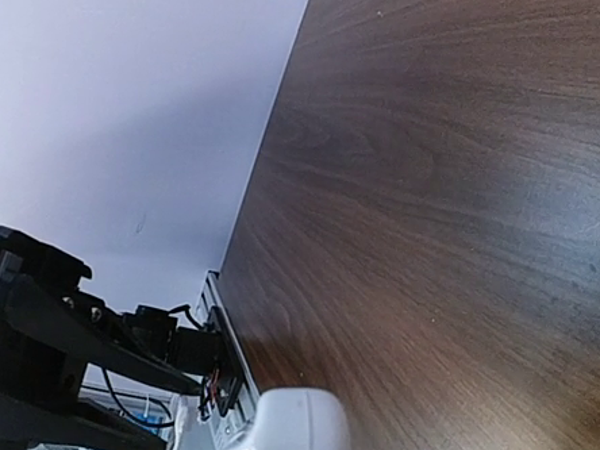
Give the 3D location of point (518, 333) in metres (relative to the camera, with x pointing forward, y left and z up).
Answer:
(0.200, -0.106, -0.051)

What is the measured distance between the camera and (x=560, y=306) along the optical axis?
18.2 centimetres

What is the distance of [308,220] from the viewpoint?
0.46m

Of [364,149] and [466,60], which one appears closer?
[466,60]

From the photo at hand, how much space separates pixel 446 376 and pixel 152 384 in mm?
160

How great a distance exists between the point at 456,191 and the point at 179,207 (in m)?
0.55

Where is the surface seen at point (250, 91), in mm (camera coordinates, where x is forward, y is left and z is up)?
(704, 76, 212)

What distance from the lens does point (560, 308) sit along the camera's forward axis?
182 mm

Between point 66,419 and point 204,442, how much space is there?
0.49m

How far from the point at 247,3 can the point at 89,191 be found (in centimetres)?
39.3

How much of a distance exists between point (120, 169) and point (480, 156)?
58.3cm

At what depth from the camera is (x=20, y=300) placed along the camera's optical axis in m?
0.15

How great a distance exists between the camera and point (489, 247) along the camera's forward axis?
0.23 metres

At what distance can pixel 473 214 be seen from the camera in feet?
0.82

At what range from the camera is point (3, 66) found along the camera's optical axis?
58.5 cm

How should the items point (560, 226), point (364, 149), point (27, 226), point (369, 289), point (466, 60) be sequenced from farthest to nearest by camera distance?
point (27, 226), point (364, 149), point (369, 289), point (466, 60), point (560, 226)

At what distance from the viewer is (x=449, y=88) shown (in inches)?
11.67

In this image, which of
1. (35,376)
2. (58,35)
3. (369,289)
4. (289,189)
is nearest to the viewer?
(35,376)

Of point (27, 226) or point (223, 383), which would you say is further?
point (27, 226)

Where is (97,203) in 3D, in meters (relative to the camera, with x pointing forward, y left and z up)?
(0.692, 0.326, 0.036)

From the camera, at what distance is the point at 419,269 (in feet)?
0.93

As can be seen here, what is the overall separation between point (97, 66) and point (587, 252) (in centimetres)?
68.1

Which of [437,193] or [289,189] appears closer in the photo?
[437,193]
